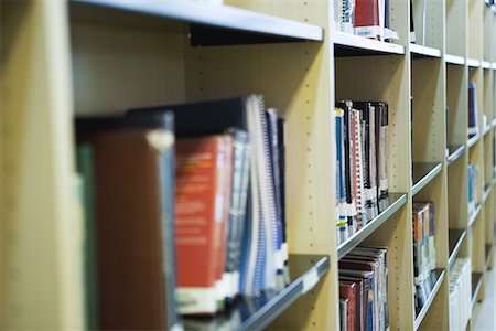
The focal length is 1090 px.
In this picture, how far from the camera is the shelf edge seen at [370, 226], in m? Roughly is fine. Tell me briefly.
About 2.4 m from the camera.
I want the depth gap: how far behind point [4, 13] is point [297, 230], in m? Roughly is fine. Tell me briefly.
0.7 m behind.
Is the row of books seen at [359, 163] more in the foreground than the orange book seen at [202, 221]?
No.
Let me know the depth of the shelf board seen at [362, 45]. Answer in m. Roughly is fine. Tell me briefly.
Looks like 2.3 m.
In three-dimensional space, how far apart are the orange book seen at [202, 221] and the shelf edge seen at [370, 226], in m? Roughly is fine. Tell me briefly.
About 0.8 m, straight-line.
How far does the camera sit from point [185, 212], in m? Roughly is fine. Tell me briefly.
1.7 m from the camera.
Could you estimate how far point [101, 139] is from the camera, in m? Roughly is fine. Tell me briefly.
Approximately 1.5 m.
